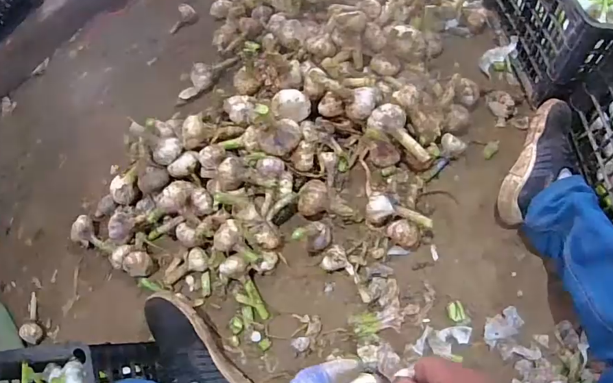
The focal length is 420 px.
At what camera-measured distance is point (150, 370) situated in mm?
632

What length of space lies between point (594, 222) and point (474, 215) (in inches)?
9.30

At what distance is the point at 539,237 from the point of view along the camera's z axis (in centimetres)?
58.8

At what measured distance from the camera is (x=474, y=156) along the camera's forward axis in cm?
73.3

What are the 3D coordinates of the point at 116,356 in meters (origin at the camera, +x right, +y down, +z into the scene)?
(-0.274, 0.220, 0.520)

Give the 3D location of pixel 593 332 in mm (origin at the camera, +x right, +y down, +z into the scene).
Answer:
(365, 159, 422)

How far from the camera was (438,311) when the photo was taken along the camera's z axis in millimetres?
627

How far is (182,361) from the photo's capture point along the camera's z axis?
1.974 ft

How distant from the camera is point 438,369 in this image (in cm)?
29.6

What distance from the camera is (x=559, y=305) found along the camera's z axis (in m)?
0.607

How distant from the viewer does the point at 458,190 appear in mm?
711

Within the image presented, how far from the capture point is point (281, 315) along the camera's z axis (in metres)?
0.674

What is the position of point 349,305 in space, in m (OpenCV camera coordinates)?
(0.071, 0.184, 0.668)
